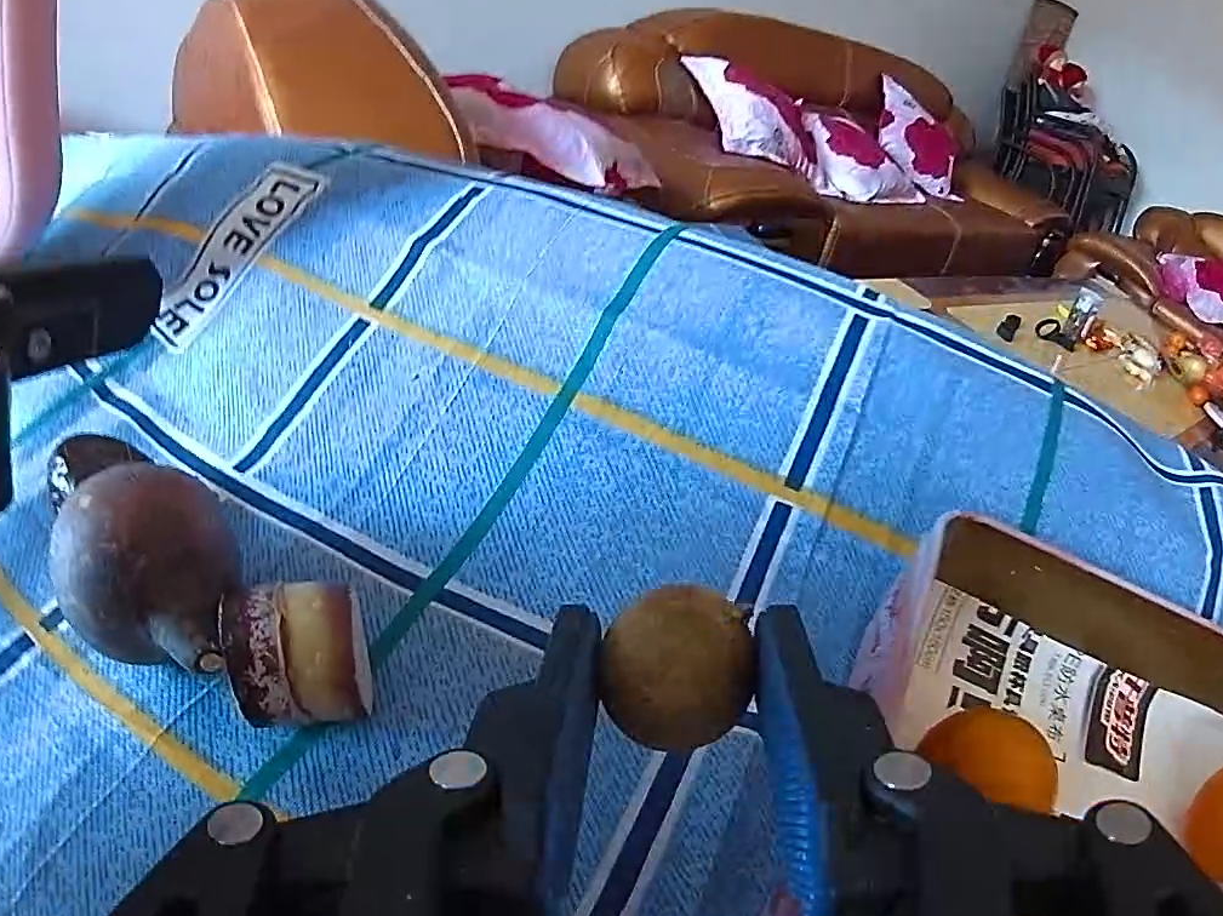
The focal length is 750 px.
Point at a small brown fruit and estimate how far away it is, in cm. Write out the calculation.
Pixel: (678, 664)
Opposite edges: (677, 584), (677, 753)
Span in the image = 753 - 584 = 169 px
Physical span: about 2.7 cm
Distance = focal length * physical span / span in the image = 750 * 2.7 / 169 = 12.0 cm
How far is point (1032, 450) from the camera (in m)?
0.234
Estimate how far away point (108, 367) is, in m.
0.216
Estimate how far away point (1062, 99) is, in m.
3.164
